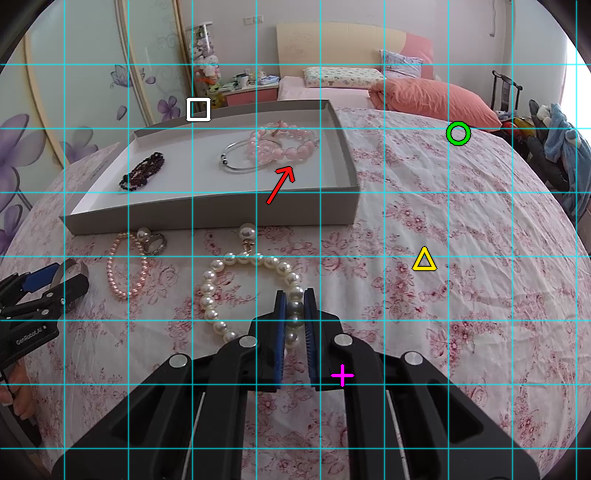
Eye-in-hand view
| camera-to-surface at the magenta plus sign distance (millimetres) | 62 |
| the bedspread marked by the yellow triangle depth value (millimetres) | 140 |
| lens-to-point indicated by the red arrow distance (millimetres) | 211 |
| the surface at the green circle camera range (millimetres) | 288 |
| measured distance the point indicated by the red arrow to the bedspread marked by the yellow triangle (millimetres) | 143 |
